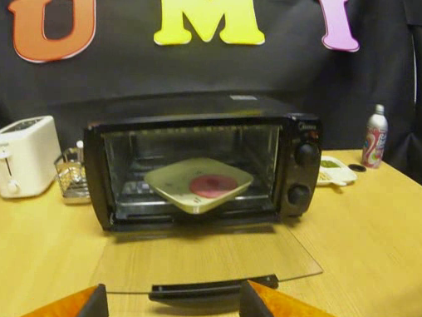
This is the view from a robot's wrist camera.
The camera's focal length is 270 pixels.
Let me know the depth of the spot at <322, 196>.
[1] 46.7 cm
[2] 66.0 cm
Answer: [1]
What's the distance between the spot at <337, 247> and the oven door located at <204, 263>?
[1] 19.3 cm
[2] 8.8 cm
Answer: [1]
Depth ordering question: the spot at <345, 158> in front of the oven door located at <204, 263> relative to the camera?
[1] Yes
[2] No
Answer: [2]
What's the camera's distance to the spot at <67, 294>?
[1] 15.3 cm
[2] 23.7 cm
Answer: [2]
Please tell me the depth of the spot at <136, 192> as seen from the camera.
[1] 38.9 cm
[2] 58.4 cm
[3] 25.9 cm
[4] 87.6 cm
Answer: [1]
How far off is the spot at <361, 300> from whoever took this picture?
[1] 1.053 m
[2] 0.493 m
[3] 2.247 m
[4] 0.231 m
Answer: [4]
